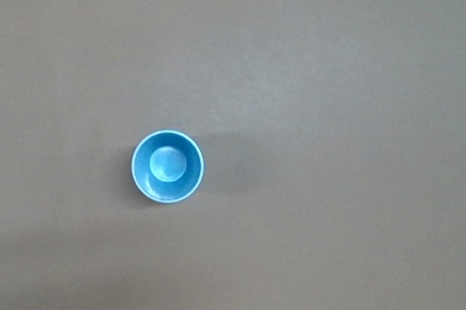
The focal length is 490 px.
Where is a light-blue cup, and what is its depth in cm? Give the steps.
Location: (166, 160)
Opposite edges: (168, 130), (168, 202)
Apparent size = 202 - 130 = 72 px
True size ≈ 8.7 cm
Depth = focal length · true size / apparent size = 490 · 8.7 / 72 = 59.2 cm
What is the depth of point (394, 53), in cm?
61.4
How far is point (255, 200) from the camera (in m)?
0.638
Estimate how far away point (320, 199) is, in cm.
63.5
